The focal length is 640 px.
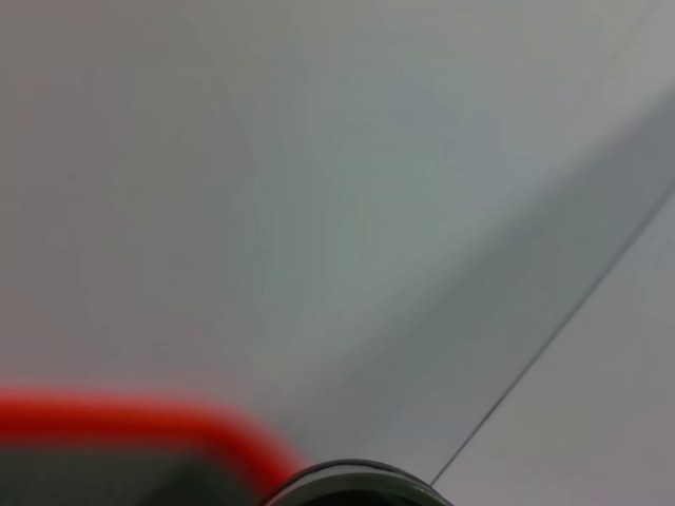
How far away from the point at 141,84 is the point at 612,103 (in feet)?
1.39

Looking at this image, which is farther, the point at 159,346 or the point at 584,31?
the point at 584,31

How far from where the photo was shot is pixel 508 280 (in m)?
0.64

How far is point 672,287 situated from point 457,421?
1.051 ft

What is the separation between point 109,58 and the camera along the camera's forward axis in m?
0.25

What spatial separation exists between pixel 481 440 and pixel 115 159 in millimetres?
743

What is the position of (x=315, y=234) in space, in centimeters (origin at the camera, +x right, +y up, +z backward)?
(-0.9, 1.4, -38.4)

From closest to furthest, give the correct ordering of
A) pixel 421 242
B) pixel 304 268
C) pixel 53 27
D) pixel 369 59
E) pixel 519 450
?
pixel 53 27, pixel 369 59, pixel 304 268, pixel 421 242, pixel 519 450

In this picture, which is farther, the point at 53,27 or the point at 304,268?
the point at 304,268

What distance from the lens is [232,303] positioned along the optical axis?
36.9cm

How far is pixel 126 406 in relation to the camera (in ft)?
1.15

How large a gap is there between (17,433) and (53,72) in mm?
170

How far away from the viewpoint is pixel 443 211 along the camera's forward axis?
0.47 metres

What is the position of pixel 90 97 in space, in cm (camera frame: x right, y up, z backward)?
(-9.3, 6.2, -24.9)

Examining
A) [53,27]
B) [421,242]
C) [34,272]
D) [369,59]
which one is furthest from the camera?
[421,242]

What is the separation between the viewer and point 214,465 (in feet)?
1.31

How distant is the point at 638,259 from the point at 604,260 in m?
0.06

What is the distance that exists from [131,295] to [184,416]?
0.330ft

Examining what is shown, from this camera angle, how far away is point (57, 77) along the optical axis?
238mm

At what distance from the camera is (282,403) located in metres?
0.47

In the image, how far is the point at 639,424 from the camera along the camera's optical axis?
80.1 cm

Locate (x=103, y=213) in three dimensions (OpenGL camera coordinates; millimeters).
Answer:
(-98, 19, -280)
